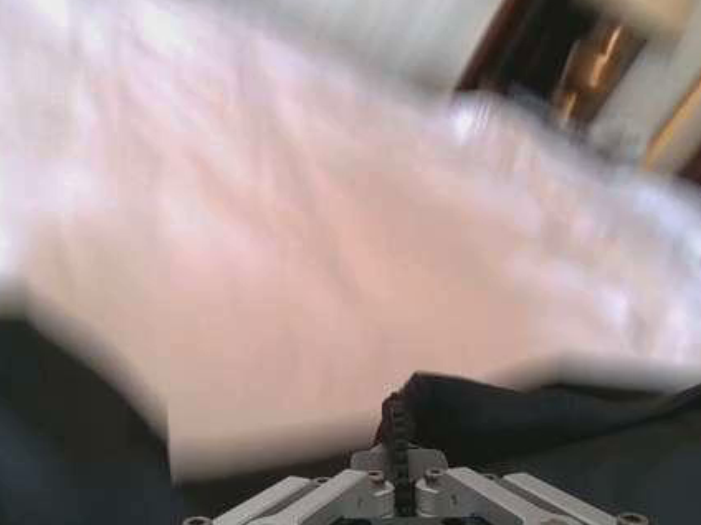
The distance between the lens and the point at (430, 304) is 0.8 m.
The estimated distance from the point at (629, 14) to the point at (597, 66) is 0.2 m.
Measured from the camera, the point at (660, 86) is 2.6 m away.
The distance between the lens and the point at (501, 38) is 3.7 m.
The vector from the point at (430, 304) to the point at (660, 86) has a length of 2.2 m.
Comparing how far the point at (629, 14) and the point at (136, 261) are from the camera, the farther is the point at (629, 14).
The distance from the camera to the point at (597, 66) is 2.5 m.
